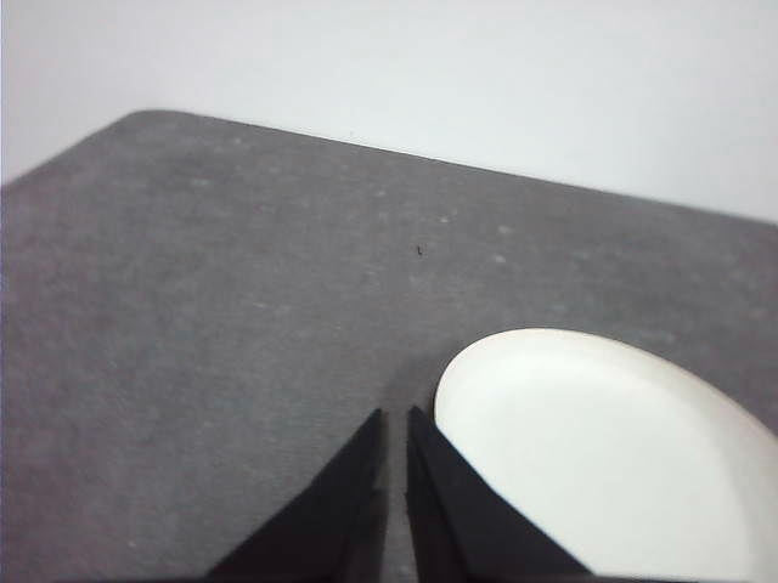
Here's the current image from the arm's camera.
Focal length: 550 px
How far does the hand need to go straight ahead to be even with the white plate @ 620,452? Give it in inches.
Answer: 6.2 in
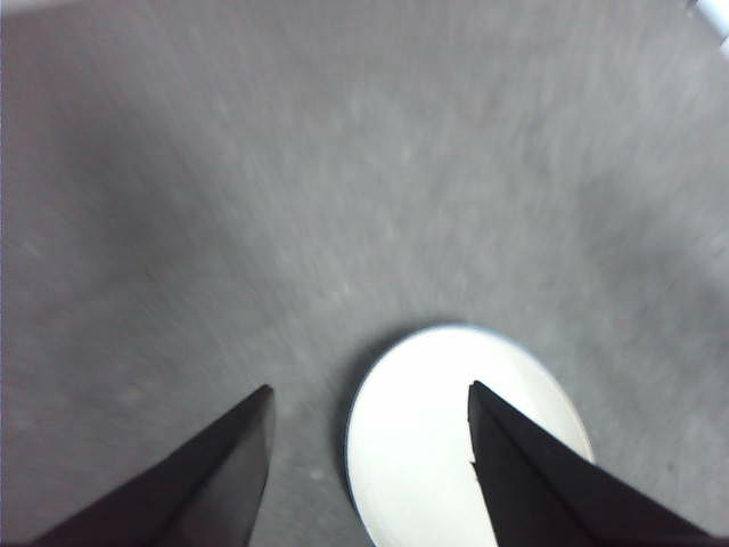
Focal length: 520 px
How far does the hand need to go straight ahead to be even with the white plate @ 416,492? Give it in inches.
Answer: 8.0 in
